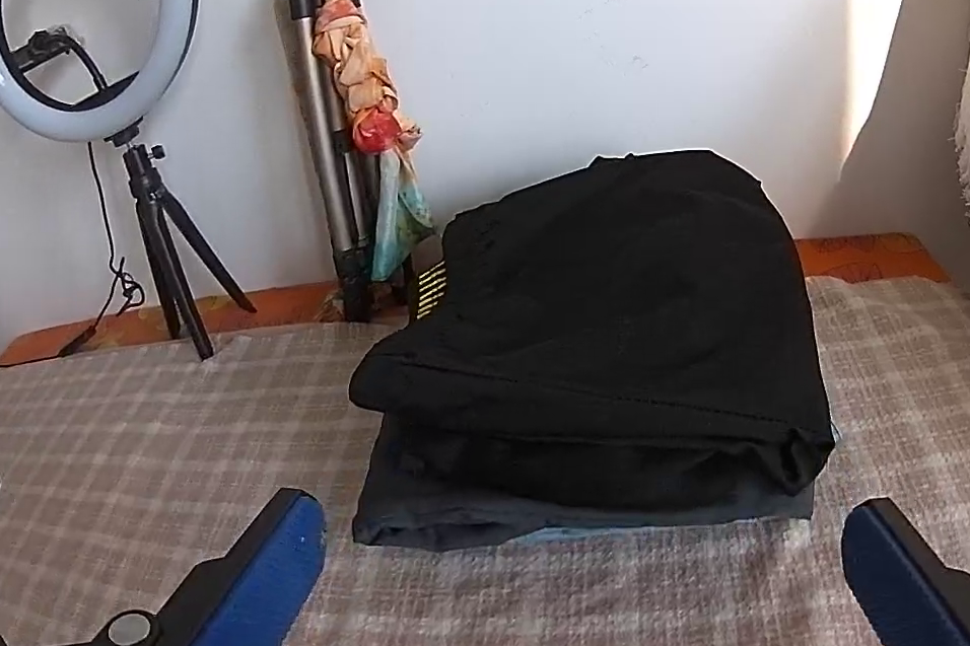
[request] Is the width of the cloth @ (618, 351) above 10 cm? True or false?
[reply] True
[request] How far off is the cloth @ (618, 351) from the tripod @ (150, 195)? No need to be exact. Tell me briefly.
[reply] Estimated: 45 cm.
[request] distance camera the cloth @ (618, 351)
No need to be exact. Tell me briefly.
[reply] 30 cm, roughly.
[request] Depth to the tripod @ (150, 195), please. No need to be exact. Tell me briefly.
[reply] Its depth is about 46 cm.
